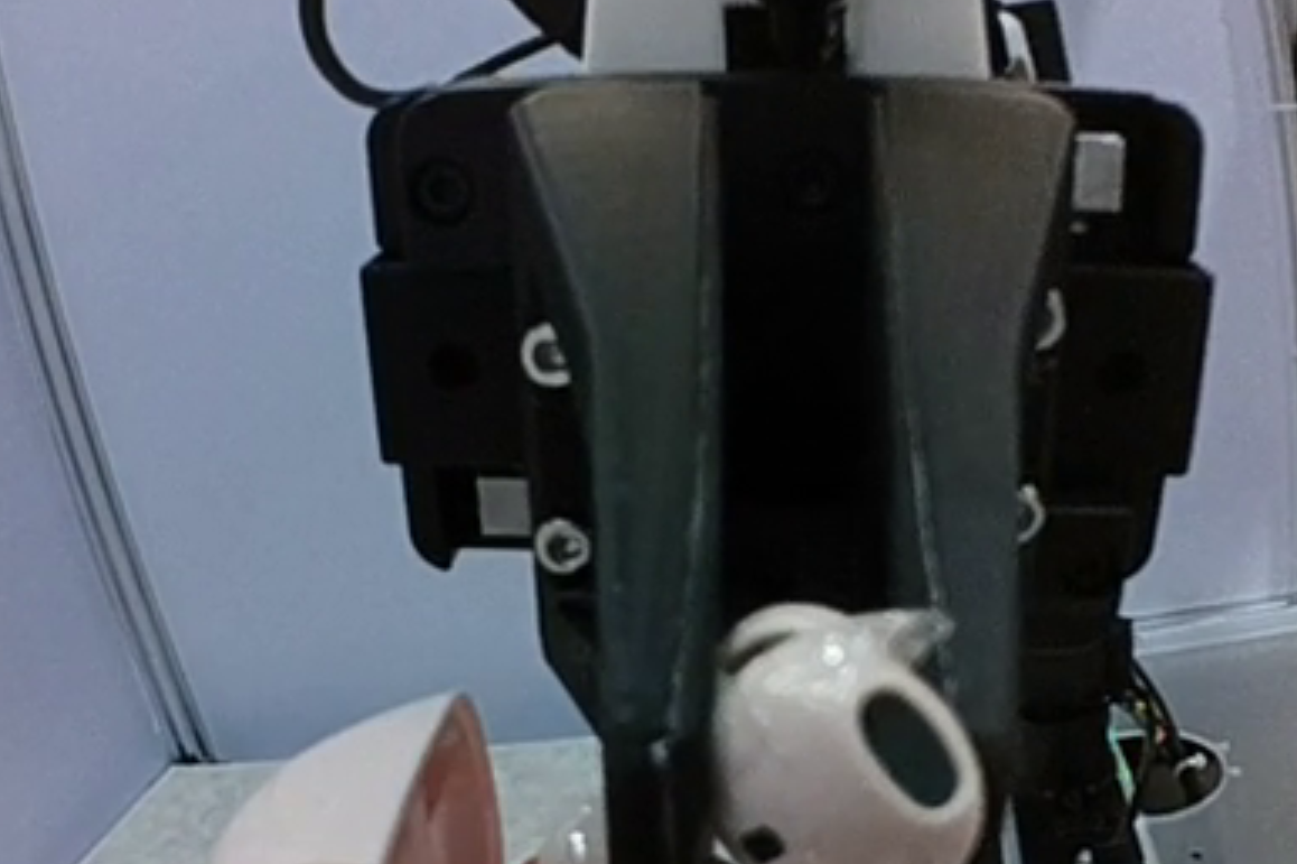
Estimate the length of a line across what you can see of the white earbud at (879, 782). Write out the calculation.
Actual span ≈ 1.4 cm
Endpoints: (719, 830), (973, 755)
Span in pixels = √((973 - 719)² + (830 - 755)²) = 265 px
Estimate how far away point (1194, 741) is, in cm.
66.8
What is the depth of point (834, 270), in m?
0.119
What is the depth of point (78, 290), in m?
0.936
